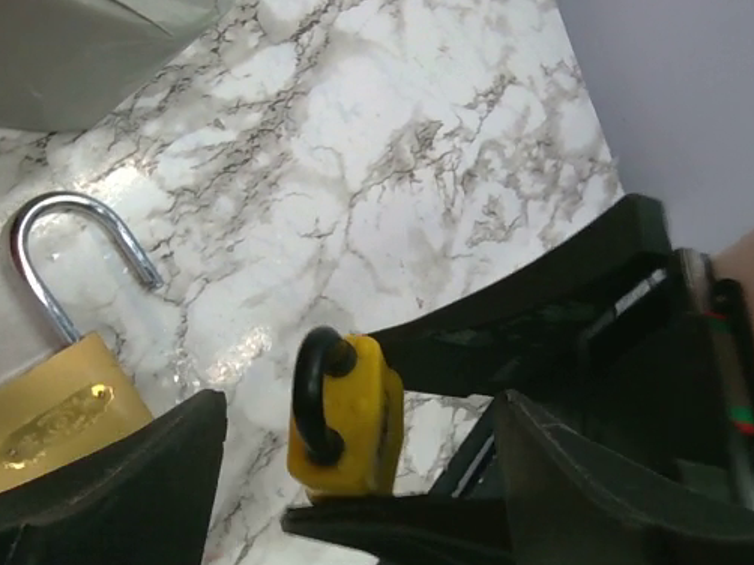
left or right: which way must the silver shackle at (x=54, y=202) shift to be centred horizontally in the frame?
Options: right | left
right
If the padlock at (x=74, y=404) marks the destination, how far should the silver shackle at (x=54, y=202) travel left/right, up/down and forward/back as the camera sees it?
Options: right by 1.4 cm, down by 8.7 cm, back by 1.1 cm | right by 1.4 cm, up by 8.7 cm, back by 1.1 cm
right by 1.4 cm, down by 8.7 cm, back by 1.1 cm
